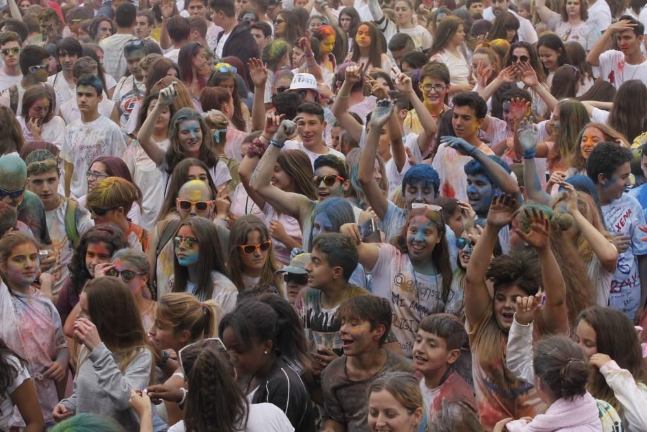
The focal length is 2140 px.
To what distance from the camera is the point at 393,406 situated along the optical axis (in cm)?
883

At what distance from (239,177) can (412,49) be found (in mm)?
9212

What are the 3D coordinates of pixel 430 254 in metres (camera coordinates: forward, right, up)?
(12.19, 0.61, -0.22)

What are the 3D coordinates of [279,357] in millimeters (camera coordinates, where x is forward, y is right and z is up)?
(10247, -212, -675)

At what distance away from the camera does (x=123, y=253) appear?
12326 mm

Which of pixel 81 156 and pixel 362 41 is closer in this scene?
pixel 81 156

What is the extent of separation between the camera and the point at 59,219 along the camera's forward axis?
1472 cm

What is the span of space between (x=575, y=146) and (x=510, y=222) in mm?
4453

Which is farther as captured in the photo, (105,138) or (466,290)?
(105,138)

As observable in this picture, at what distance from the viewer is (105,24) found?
95.1 feet

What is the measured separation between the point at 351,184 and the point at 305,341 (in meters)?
4.62

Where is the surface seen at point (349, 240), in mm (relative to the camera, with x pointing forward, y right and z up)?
(11786, 141, -135)

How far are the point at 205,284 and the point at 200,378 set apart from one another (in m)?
3.99

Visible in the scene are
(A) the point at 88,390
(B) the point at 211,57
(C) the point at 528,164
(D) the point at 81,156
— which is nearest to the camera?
(A) the point at 88,390

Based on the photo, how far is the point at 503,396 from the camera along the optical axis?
414 inches

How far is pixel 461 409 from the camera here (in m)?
9.77

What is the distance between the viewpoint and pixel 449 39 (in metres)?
23.9

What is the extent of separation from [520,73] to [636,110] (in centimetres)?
167

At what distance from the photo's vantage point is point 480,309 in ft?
35.6

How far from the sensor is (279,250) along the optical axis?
1462 cm

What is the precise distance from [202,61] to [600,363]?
12.2 meters

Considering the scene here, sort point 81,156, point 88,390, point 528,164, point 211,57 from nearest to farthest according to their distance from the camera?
point 88,390 < point 528,164 < point 81,156 < point 211,57

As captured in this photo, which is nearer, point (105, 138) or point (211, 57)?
point (105, 138)
